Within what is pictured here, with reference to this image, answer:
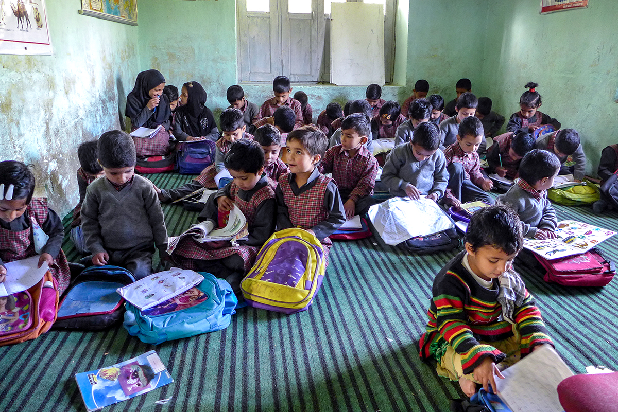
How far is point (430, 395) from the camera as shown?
1.62m

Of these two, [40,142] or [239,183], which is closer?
[239,183]

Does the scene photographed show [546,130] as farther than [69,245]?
Yes

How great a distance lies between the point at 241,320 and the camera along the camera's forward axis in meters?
2.08

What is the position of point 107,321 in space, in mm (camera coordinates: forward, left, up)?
(1959, 909, -522)

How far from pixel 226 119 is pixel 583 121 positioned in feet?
11.9

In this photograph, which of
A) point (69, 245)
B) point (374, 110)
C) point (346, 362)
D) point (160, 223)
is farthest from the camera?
point (374, 110)

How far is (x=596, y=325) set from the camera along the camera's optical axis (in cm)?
207

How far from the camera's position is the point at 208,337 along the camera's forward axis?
6.41 feet

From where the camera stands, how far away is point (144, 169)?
4.52 meters

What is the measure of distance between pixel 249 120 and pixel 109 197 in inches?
132

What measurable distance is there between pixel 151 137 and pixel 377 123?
2429 mm

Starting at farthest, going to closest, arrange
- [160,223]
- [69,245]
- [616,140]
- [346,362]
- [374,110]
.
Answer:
[374,110]
[616,140]
[69,245]
[160,223]
[346,362]

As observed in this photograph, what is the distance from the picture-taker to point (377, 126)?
16.0 ft

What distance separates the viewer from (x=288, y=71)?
657cm

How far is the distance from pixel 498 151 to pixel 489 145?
88cm

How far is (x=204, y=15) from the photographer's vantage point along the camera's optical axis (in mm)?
5812

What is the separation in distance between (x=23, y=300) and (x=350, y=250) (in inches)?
72.3

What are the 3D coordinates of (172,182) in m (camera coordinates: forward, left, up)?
(4.26, 1.34, 0.23)

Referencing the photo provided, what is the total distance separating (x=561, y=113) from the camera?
15.7ft

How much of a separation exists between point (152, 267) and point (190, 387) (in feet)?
3.45

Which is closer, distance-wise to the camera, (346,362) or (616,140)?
(346,362)

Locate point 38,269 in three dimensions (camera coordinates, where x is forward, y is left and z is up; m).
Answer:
(1.97, 1.23, -0.29)
